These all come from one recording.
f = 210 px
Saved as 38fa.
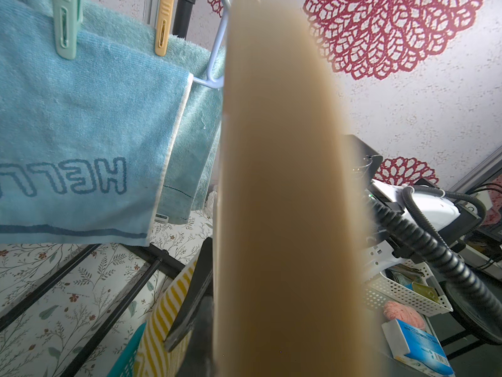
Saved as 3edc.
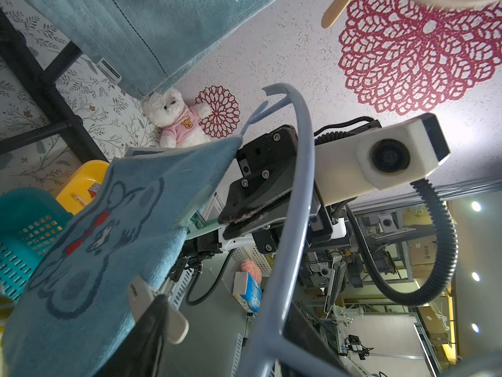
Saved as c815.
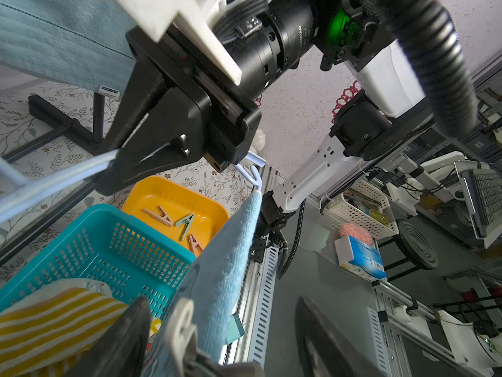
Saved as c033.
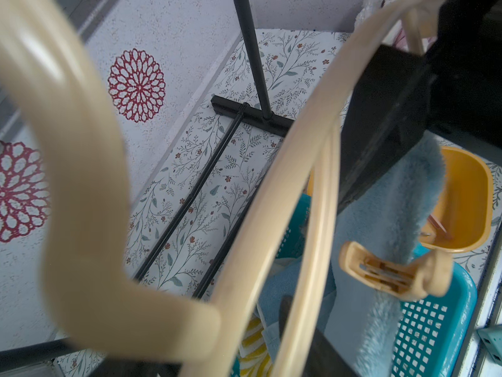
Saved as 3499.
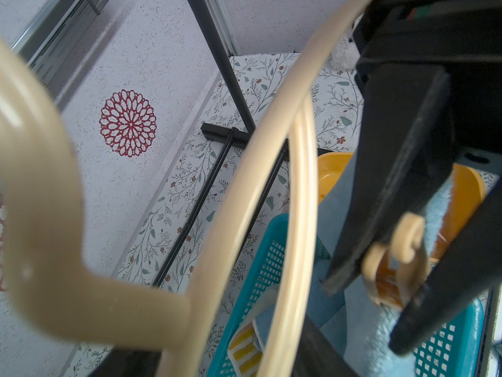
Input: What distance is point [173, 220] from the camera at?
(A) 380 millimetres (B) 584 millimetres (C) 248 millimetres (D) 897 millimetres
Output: (B)
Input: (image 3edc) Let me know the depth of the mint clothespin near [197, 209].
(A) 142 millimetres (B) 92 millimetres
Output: (A)
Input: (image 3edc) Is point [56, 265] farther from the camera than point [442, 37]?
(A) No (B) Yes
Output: (A)
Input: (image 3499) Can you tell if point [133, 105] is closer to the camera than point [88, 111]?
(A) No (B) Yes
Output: (A)
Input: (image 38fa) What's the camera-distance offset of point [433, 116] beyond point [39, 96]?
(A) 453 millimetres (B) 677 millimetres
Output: (A)
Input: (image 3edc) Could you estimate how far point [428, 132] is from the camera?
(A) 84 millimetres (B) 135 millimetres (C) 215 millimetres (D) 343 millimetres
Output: (B)
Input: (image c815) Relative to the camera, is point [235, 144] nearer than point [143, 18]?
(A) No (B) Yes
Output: (A)
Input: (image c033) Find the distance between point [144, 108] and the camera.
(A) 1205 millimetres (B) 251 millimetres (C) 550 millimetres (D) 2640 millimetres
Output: (C)
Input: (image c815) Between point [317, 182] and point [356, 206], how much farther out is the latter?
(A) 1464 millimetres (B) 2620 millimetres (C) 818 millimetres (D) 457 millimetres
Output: (D)
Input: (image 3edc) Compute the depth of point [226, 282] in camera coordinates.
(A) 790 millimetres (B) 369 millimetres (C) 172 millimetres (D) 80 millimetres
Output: (A)
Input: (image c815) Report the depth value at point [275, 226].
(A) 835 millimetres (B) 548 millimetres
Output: (B)
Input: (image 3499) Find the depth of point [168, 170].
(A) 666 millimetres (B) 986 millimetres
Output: (A)
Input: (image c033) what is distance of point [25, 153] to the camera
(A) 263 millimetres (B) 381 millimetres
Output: (B)
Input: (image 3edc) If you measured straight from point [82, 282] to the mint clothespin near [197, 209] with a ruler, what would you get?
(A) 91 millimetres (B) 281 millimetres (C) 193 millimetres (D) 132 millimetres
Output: (A)
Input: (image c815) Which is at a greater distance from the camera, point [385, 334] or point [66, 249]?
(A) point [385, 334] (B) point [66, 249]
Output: (B)
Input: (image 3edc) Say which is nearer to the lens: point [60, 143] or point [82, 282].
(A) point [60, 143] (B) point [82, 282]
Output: (B)
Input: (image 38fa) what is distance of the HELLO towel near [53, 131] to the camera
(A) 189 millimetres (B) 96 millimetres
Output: (A)
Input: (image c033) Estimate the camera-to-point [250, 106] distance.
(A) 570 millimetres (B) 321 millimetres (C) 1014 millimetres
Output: (A)
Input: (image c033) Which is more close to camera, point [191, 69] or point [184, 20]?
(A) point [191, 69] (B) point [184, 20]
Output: (B)
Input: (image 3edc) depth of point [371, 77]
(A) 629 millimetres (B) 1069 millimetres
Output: (A)
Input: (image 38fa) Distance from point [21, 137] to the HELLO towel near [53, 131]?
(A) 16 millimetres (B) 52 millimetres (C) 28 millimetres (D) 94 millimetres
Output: (C)
